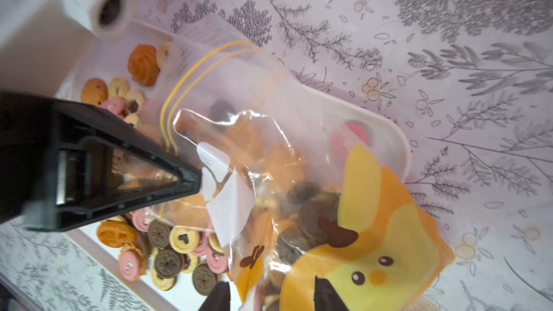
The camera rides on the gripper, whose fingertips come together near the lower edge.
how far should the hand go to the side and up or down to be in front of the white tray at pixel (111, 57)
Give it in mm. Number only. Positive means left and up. (+200, +100)
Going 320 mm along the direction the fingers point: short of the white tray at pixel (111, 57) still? No
